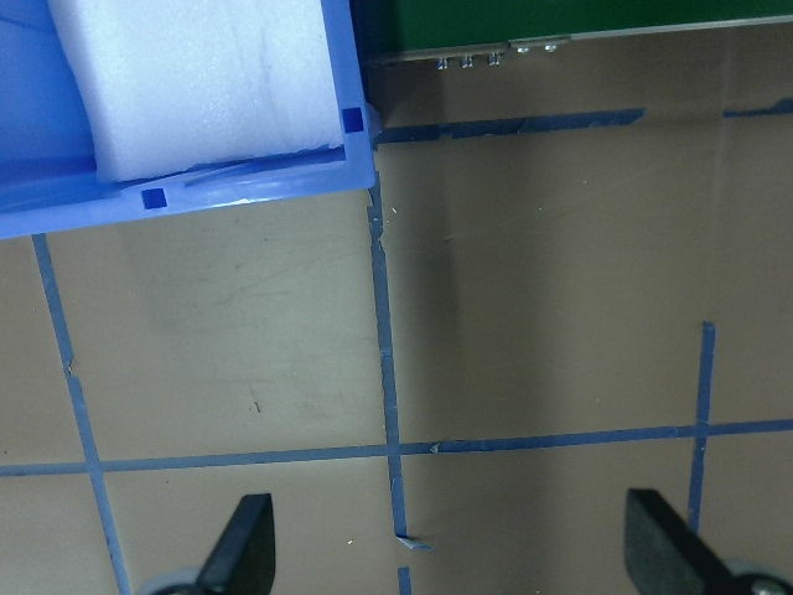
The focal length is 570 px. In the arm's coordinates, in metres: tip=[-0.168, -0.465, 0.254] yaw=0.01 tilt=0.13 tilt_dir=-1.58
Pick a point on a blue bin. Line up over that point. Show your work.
Blue bin: pixel (47, 92)
Spot straight below the gripper: (419, 291)
Gap right in the picture: about -0.216 m
Gap up in the picture: about 0.136 m
Picture right, in the arm's axes = (cos(yaw), sin(yaw)) = (cos(0.01), sin(0.01)) = (1.000, 0.010)
Picture up, in the arm's axes = (-sin(yaw), cos(yaw)) = (-0.010, 1.000)
Move = gap right * picture right + gap up * picture up = -0.216 * (1.000, 0.010) + 0.136 * (-0.010, 1.000) = (-0.217, 0.134) m
Target = tip + move = (-0.168, -0.465) + (-0.217, 0.134) = (-0.385, -0.331) m
Distance to move = sqrt((-0.217)^2 + 0.134^2) = 0.255 m
Lined up already (within 0.02 m)? 0.255 >= 0.02, so no
